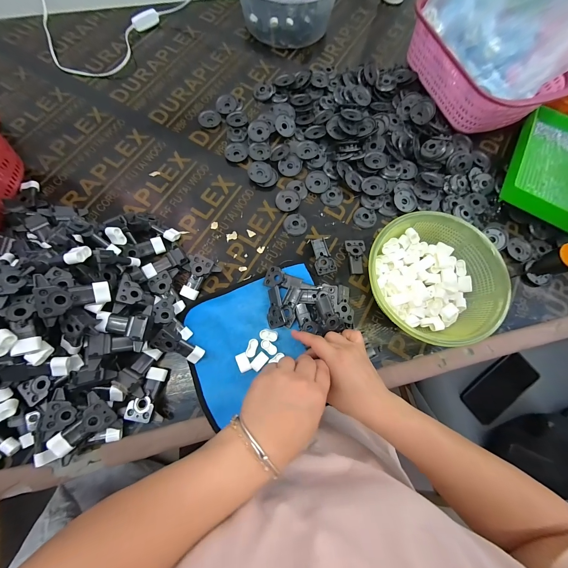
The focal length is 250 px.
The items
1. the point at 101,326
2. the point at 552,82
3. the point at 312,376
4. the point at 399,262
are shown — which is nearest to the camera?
the point at 312,376

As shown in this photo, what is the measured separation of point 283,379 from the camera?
0.25 m

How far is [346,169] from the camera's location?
0.46 metres

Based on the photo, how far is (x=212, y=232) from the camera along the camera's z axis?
0.42 metres

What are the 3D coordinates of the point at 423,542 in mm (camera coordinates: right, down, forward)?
(100, 185, 179)

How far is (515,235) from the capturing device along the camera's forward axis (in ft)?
1.45

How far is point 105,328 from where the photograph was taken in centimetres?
31.7

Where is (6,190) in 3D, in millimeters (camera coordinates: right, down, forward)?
(-435, -146, 392)

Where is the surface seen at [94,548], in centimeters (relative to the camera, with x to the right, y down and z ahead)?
(-14.2, 19.8, 18.7)

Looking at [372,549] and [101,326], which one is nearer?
[372,549]

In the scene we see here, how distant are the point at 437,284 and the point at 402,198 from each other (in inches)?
6.53

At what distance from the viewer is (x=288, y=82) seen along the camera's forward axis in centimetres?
51.6

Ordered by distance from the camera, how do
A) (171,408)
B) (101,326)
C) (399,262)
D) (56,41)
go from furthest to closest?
1. (56,41)
2. (399,262)
3. (171,408)
4. (101,326)

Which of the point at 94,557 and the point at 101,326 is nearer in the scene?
the point at 94,557

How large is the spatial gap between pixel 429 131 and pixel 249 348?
0.53 metres

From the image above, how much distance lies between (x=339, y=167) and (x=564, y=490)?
2.373 feet

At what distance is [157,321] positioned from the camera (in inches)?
13.25

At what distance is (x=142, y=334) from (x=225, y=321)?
107mm

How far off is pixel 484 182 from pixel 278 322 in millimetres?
455

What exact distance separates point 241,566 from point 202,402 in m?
0.19

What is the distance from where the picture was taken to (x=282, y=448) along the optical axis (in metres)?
0.22

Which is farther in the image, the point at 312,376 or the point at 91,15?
the point at 91,15

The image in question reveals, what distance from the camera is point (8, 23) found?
1.787 feet
